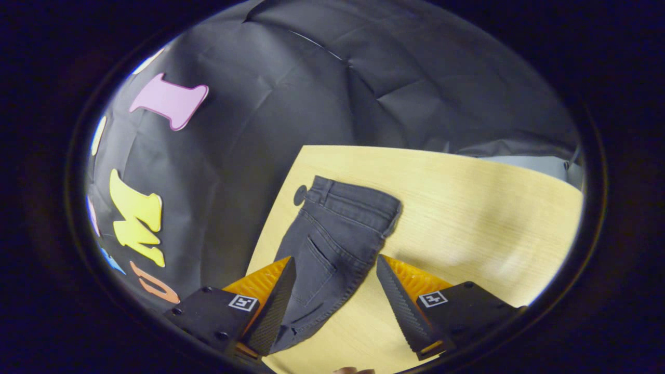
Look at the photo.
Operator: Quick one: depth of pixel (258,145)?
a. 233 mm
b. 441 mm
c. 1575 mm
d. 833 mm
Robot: b
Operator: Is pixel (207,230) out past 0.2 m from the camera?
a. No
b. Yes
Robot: b
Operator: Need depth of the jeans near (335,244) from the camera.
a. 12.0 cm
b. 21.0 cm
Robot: b
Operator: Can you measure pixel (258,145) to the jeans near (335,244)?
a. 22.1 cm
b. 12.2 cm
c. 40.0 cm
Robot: c
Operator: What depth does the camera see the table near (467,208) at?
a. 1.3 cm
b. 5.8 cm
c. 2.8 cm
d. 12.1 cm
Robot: d
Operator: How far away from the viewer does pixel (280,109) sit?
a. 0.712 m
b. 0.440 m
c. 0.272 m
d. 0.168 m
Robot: b
